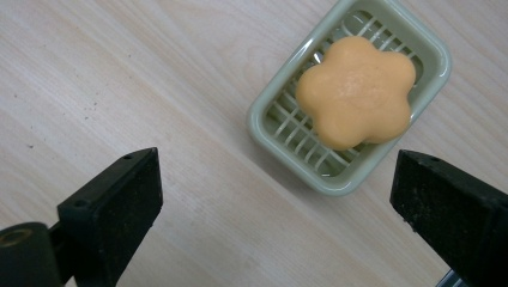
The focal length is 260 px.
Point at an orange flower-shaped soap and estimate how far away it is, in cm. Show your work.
Position in the image: (355, 90)
Edge pixels: (347, 149), (361, 37)
Size in the image = √((361 - 347)² + (149 - 37)²) = 113 px
Real size ≈ 6.5 cm
Distance = focal length × real size / size in the image = 260 × 6.5 / 113 = 15.0 cm
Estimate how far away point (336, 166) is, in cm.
18.2
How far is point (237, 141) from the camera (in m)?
0.195
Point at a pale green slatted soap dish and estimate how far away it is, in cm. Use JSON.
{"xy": [272, 128], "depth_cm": 17.8}
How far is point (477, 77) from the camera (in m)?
0.198
